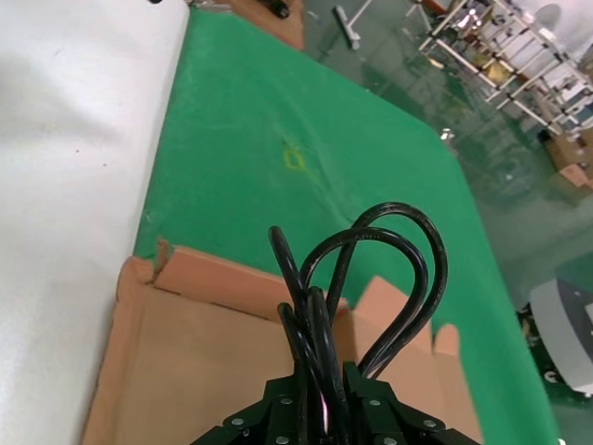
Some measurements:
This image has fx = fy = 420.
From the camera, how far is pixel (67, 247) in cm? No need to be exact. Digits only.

34

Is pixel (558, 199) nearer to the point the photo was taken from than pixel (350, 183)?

No.

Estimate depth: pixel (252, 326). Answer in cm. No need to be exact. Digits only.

39

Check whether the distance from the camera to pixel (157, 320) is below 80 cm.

Yes.

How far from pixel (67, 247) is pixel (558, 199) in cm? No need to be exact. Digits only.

435

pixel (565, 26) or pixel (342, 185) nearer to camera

pixel (342, 185)

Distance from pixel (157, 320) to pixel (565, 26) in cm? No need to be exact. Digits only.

544

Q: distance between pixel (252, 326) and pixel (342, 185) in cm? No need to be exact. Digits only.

27

